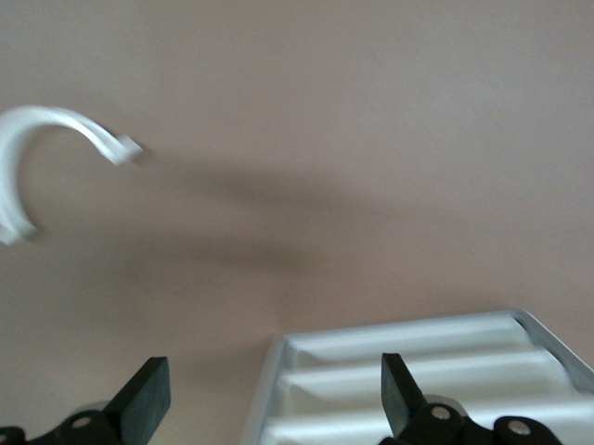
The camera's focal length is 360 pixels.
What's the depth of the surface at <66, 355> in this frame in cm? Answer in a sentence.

Looking through the camera, the surface at <66, 355> is about 47.0 cm away.

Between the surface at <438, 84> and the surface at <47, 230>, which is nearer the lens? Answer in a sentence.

Of the surface at <47, 230> and the surface at <438, 84>, nearest the camera position is the surface at <438, 84>.

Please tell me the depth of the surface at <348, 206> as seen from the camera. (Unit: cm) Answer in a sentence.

Looking through the camera, the surface at <348, 206> is about 38.7 cm away.

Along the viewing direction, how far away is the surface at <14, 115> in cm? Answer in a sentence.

Relative to the camera, the surface at <14, 115> sits at a depth of 38.5 cm.

